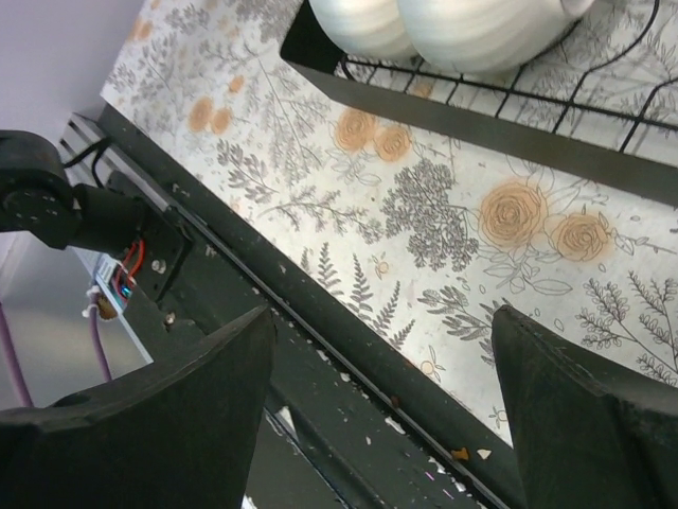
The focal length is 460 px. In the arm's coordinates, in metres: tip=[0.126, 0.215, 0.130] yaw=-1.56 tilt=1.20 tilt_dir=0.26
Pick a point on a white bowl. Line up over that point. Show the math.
White bowl: at (362, 27)
Where the gripper would land: (513, 341)
Offset right in the picture: about -0.043 m
Offset up in the picture: about 0.168 m
Picture right, in the arm's axes = (cos(yaw), sin(yaw)) = (cos(-1.56), sin(-1.56)) = (0.011, -1.000)
Picture up, in the arm's axes = (-sin(yaw), cos(yaw)) = (1.000, 0.011)
Move = offset right * picture right + offset up * picture up = -0.043 * (0.011, -1.000) + 0.168 * (1.000, 0.011) = (0.168, 0.045) m
Target = tip + move = (0.126, 0.215) + (0.168, 0.045) = (0.294, 0.260) m
Length of the move = sqrt(0.168^2 + 0.045^2) = 0.174 m
Lined up before the move (within 0.02 m)? 0.174 >= 0.02, so no
